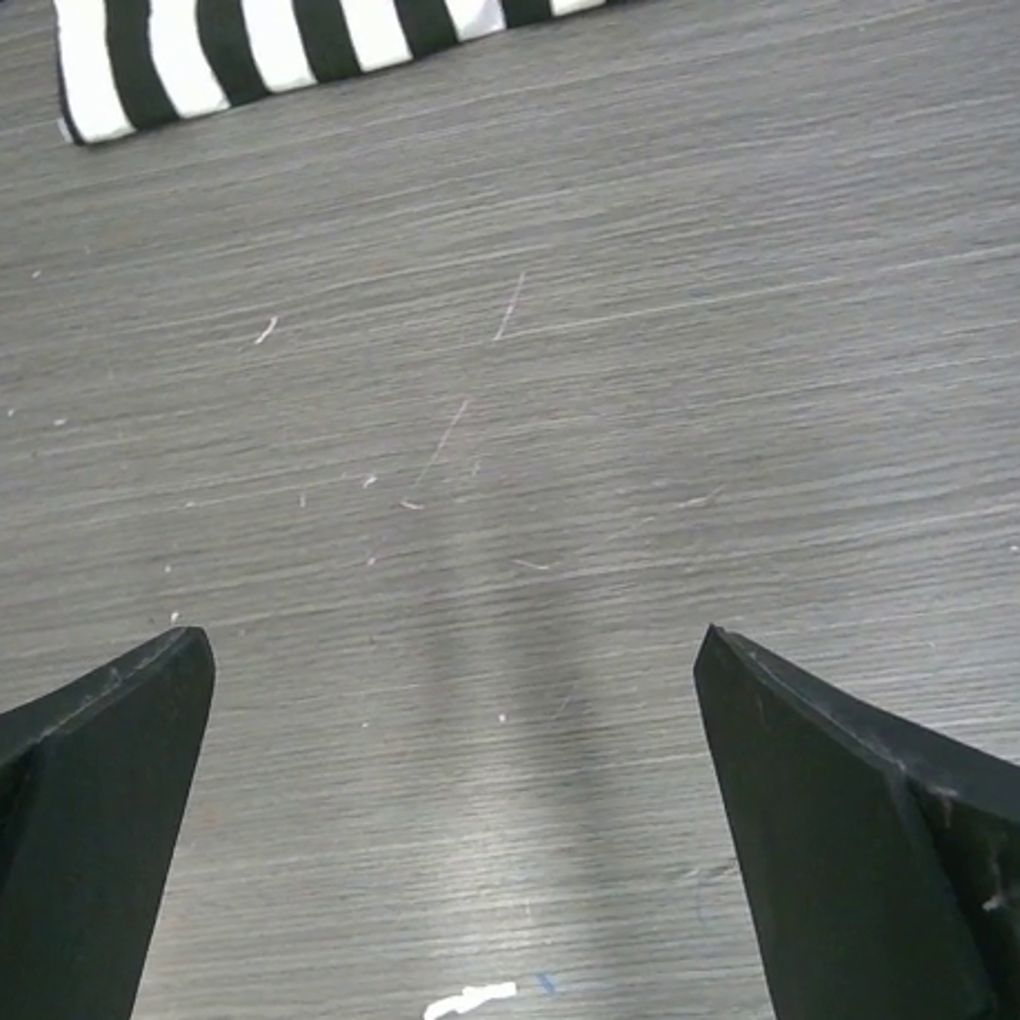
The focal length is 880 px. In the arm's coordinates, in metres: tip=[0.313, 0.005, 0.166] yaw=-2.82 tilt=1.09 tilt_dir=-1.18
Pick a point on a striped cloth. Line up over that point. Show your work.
Striped cloth: pixel (147, 65)
Spot straight below the gripper: (515, 687)
Error right in the picture ~ -0.136 m
Error up in the picture ~ 0.236 m
Picture right, in the arm's axes = (cos(yaw), sin(yaw)) = (cos(-2.82), sin(-2.82)) = (-0.949, -0.316)
Picture up, in the arm's axes = (-sin(yaw), cos(yaw)) = (0.316, -0.949)
Move = error right * picture right + error up * picture up = -0.136 * (-0.949, -0.316) + 0.236 * (0.316, -0.949) = (0.204, -0.181) m
New position = tip + move = (0.313, 0.005) + (0.204, -0.181) = (0.517, -0.176) m
Distance to move = sqrt(0.204**2 + (-0.181)**2) = 0.273 m
Lined up to begin with (within 0.02 m)? 0.273 >= 0.02, so no
